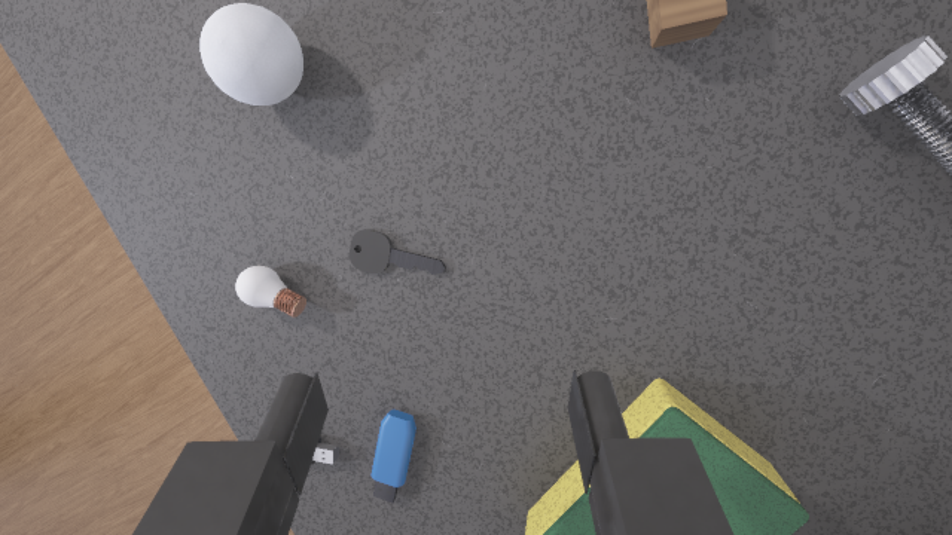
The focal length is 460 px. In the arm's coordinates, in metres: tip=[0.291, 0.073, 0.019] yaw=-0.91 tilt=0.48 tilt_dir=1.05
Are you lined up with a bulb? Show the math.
Bulb: at (268, 292)
Spot straight below the gripper: (496, 312)
Error right in the image ~ -0.115 m
Error up in the image ~ 0.011 m
Image right, in the arm's axes = (cos(yaw), sin(yaw)) = (cos(-0.91), sin(-0.91)) = (0.614, -0.790)
Image up, in the arm's axes = (-sin(yaw), cos(yaw)) = (0.790, 0.614)
Move = error right * image right + error up * image up = -0.115 * (0.614, -0.790) + 0.011 * (0.790, 0.614) = (-0.062, 0.098) m
Goal = tip + move = (0.291, 0.073) + (-0.062, 0.098) = (0.229, 0.171) m
Distance to move = sqrt((-0.062)**2 + 0.098**2) = 0.116 m
Lined up (within 0.02 m)? 0.116 >= 0.02, so no
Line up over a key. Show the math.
Key: at (386, 254)
Spot straight below the gripper: (496, 312)
Error right in the image ~ -0.056 m
Error up in the image ~ 0.029 m
Image right, in the arm's axes = (cos(yaw), sin(yaw)) = (cos(-0.91), sin(-0.91)) = (0.614, -0.790)
Image up, in the arm's axes = (-sin(yaw), cos(yaw)) = (0.790, 0.614)
Move = error right * image right + error up * image up = -0.056 * (0.614, -0.790) + 0.029 * (0.790, 0.614) = (-0.011, 0.062) m
Goal = tip + move = (0.291, 0.073) + (-0.011, 0.062) = (0.280, 0.135) m
Distance to move = sqrt((-0.011)**2 + 0.062**2) = 0.063 m
Lined up before the move (within 0.02 m)? 0.063 >= 0.02, so no
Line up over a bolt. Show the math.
Bolt: at (906, 101)
Spot straight below the gripper: (496, 312)
Error right in the image ~ 0.154 m
Error up in the image ~ 0.089 m
Image right, in the arm's axes = (cos(yaw), sin(yaw)) = (cos(-0.91), sin(-0.91)) = (0.614, -0.790)
Image up, in the arm's axes = (-sin(yaw), cos(yaw)) = (0.790, 0.614)
Move = error right * image right + error up * image up = 0.154 * (0.614, -0.790) + 0.089 * (0.790, 0.614) = (0.165, -0.067) m
Goal = tip + move = (0.291, 0.073) + (0.165, -0.067) = (0.456, 0.006) m
Distance to move = sqrt(0.165**2 + (-0.067)**2) = 0.178 m
Lined up before the move (within 0.02 m)? 0.178 >= 0.02, so no
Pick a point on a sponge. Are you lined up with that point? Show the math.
Sponge: at (720, 454)
Spot straight below the gripper: (496, 312)
Error right in the image ~ 0.095 m
Error up in the image ~ -0.044 m
Image right, in the arm's axes = (cos(yaw), sin(yaw)) = (cos(-0.91), sin(-0.91)) = (0.614, -0.790)
Image up, in the arm's axes = (-sin(yaw), cos(yaw)) = (0.790, 0.614)
Move = error right * image right + error up * image up = 0.095 * (0.614, -0.790) + (-0.044) * (0.790, 0.614) = (0.024, -0.102) m
Goal = tip + move = (0.291, 0.073) + (0.024, -0.102) = (0.315, -0.029) m
Distance to move = sqrt(0.024**2 + (-0.102)**2) = 0.105 m
Lined up (within 0.02 m)? 0.105 >= 0.02, so no
